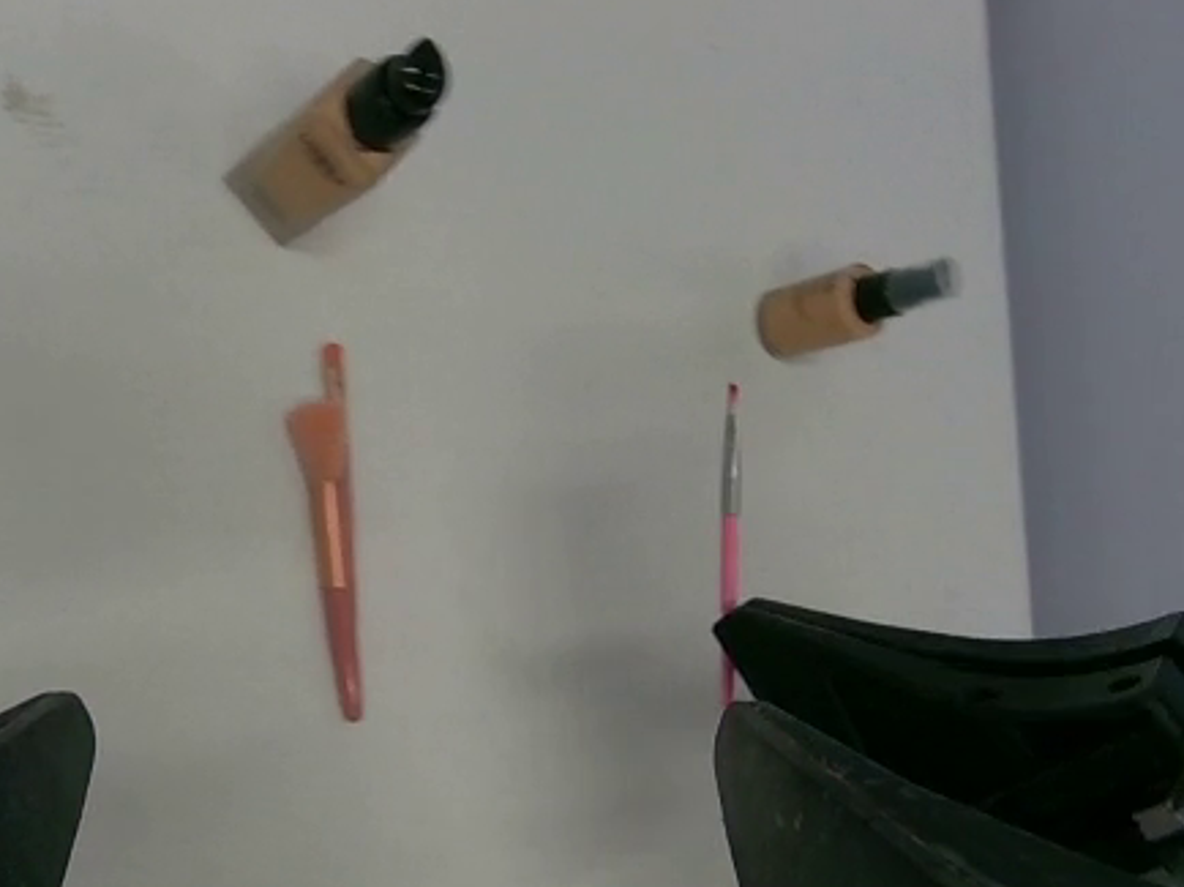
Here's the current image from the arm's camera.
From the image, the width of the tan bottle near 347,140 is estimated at 31 millimeters.
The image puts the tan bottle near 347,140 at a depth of 327 millimeters.
